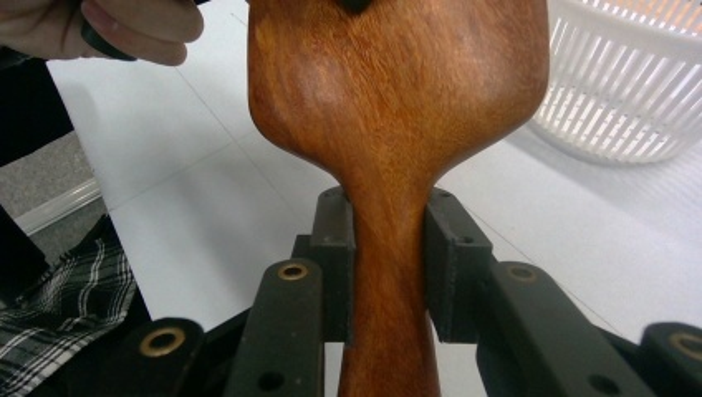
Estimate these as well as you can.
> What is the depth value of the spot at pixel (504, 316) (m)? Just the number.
0.06
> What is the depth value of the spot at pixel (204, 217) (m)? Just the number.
0.26
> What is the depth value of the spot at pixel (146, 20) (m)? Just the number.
0.16
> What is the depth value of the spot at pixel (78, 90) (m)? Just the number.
0.36
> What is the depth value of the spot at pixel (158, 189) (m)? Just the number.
0.28
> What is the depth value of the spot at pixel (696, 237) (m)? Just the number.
0.22
